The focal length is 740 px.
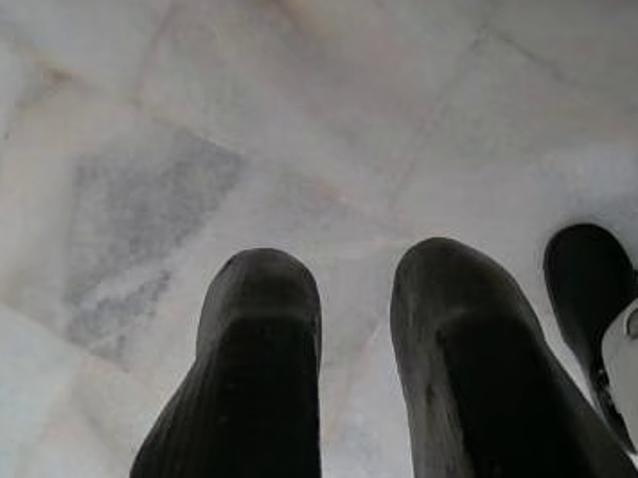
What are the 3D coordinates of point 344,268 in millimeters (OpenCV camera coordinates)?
(23, 28, 686)

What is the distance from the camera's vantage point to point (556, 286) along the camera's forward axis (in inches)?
24.37

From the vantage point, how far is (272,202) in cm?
69.9

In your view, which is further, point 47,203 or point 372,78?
point 47,203

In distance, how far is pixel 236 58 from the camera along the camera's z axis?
2.300ft

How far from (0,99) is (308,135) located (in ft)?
1.126

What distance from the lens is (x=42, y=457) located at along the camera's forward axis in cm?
78.8

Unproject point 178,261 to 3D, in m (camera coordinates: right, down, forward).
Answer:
(-0.140, 0.022, 0.728)

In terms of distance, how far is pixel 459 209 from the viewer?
65.9cm

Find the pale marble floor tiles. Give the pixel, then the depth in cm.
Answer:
(88, 79), 74.2 cm

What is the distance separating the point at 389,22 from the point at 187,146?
8.87 inches

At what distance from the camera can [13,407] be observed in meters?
0.793

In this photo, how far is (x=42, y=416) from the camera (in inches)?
30.86

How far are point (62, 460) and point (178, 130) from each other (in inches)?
14.85

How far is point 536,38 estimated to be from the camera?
25.12 inches

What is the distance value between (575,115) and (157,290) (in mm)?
427

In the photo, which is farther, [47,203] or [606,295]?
[47,203]

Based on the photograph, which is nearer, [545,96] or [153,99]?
[545,96]
